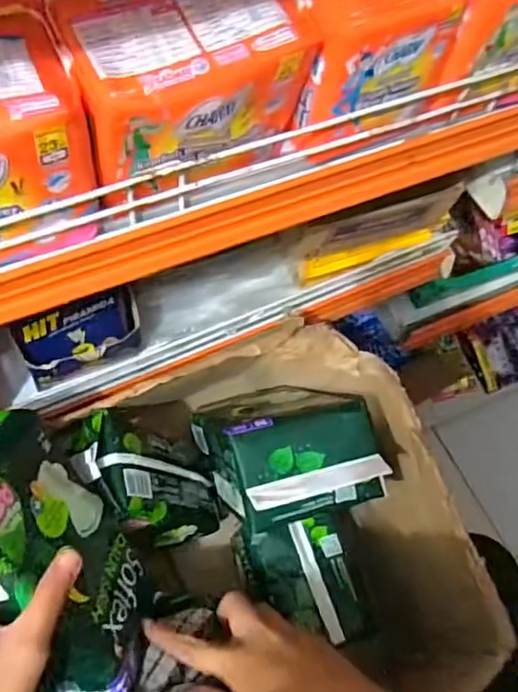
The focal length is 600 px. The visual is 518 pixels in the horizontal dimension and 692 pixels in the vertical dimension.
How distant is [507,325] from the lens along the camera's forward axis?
108.6cm

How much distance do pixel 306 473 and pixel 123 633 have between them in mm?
174

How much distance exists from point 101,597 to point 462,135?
1.345 feet

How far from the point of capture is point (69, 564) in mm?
337

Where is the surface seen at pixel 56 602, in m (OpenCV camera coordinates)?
(-0.114, 0.143, 0.323)

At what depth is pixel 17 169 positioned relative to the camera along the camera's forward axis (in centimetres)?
28.7

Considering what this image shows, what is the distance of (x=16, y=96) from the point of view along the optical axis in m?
0.271

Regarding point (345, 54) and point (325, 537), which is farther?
point (325, 537)

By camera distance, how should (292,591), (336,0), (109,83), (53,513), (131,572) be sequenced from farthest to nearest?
(292,591) > (131,572) > (53,513) > (336,0) > (109,83)

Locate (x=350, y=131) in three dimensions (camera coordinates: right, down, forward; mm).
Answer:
(55, -136, 398)

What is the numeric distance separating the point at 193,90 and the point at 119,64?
0.039 m

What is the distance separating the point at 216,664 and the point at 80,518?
129mm

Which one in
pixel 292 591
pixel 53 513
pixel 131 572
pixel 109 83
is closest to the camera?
pixel 109 83

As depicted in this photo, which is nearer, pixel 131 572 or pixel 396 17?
pixel 396 17

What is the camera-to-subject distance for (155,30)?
0.310 meters

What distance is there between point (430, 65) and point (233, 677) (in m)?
0.396

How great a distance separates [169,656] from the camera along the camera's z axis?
1.317ft

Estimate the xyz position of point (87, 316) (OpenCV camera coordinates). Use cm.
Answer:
(-14.5, -2.4, 48.8)

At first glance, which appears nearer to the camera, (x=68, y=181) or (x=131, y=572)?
(x=68, y=181)

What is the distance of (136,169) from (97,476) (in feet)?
0.736

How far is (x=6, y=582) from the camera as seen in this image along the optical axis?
12.64 inches

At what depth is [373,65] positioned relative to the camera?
35.4 cm

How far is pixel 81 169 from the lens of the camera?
313mm
